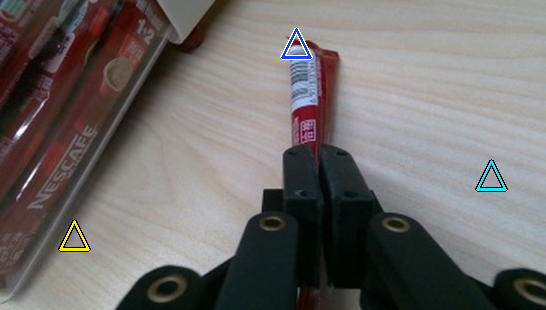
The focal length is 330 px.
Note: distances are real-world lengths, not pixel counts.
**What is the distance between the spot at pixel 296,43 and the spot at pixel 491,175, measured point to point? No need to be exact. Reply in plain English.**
The distance is about 4 inches.

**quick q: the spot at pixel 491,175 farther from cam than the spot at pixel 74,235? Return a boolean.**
False

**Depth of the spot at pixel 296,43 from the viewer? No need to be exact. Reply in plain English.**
Depth: 6 inches.

